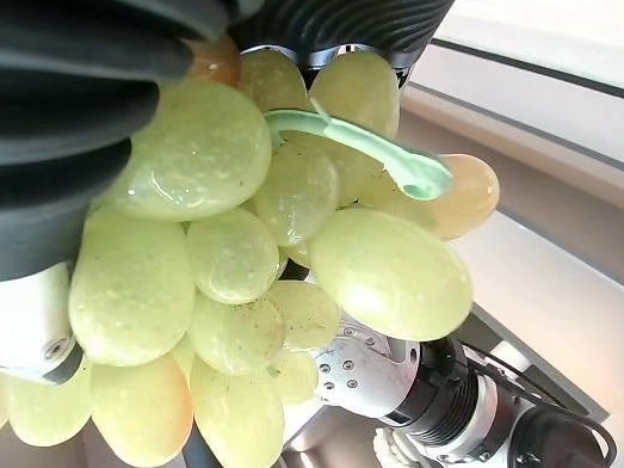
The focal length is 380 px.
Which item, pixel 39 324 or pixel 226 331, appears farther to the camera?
pixel 226 331

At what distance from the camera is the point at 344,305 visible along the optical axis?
104 mm

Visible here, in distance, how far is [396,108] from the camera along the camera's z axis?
109mm

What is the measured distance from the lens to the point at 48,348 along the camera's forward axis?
0.068m

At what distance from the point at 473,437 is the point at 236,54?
28.2 centimetres

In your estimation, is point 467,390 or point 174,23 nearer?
point 174,23

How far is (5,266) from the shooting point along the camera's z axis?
5.3 cm

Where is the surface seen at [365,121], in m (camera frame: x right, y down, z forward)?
(0.013, -0.029, 0.101)

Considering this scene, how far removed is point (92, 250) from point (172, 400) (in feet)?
0.154

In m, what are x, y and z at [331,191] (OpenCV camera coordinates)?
(0.005, -0.011, 0.097)

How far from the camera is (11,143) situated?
0.042 metres

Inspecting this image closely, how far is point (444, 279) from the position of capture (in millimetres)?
101

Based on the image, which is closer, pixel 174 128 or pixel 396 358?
pixel 174 128

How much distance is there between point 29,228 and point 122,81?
25mm

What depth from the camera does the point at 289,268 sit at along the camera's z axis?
12.0cm

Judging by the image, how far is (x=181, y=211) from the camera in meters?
0.075

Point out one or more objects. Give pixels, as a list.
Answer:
- grapes [205, 198]

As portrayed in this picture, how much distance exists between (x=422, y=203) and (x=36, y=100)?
110 mm
